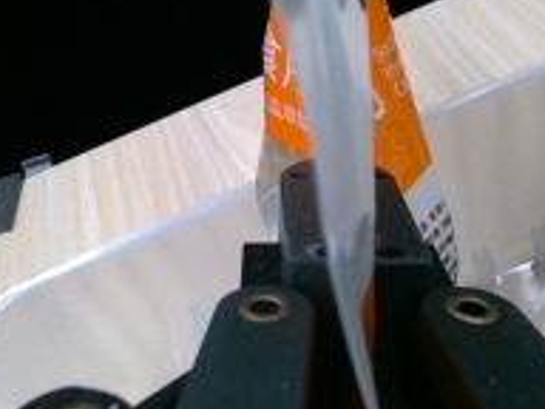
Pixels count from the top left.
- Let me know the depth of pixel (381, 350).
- 3.2 inches
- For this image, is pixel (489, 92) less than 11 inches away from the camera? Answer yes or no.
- Yes
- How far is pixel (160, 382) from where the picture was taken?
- 9.5 inches
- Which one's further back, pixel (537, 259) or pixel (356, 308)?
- Pixel (537, 259)
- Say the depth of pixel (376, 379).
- 3.1 inches
